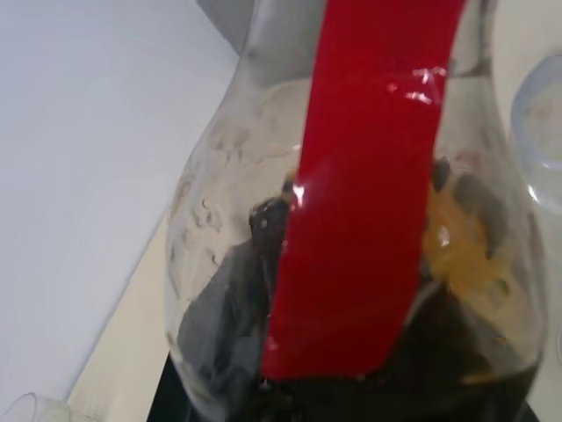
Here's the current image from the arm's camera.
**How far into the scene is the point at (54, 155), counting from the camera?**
Approximately 52.5 cm

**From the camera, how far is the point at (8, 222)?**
Approximately 47.3 cm

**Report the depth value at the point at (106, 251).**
Approximately 55.7 cm

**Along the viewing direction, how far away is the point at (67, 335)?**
Approximately 49.1 cm

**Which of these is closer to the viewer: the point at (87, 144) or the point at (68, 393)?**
The point at (68, 393)

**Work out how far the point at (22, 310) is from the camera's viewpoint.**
Approximately 46.0 cm

